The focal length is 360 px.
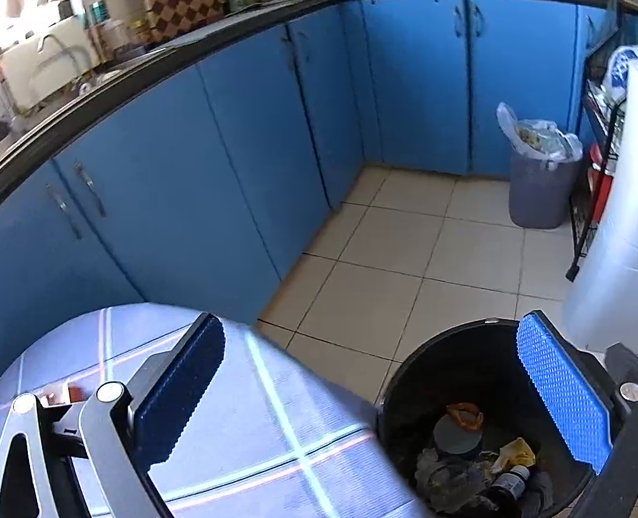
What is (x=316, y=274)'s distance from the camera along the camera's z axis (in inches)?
46.22

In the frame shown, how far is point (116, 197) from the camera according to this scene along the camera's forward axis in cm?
57.4

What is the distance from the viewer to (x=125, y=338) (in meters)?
0.337

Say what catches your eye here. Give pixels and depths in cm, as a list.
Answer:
- checked tablecloth (267,474): 22.1 cm

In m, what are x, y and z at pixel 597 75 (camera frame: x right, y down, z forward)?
(0.822, -0.539, 0.724)

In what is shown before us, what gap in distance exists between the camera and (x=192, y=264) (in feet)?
2.582

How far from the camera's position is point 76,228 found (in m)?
0.513

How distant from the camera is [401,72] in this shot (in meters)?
1.138

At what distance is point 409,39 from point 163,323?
1.158 meters

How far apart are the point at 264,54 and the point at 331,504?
0.936 metres

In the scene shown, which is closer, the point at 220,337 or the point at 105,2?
the point at 220,337

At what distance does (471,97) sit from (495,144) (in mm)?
208

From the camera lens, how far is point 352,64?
3.940 ft

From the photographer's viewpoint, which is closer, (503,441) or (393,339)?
(503,441)

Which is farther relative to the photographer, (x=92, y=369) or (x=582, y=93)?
(x=582, y=93)

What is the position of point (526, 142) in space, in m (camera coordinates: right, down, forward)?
(0.638, -0.354, 0.929)

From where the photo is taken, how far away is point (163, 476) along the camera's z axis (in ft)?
0.752

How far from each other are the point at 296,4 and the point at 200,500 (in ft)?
3.741
